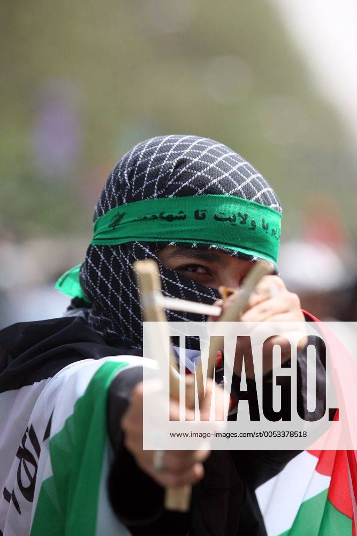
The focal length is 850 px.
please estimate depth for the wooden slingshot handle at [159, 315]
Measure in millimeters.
about 614 mm
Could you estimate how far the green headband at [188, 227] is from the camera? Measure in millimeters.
about 898 mm
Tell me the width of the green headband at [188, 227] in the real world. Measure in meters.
about 0.048 m
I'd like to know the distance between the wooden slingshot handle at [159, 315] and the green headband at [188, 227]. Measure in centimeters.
about 29.5 cm
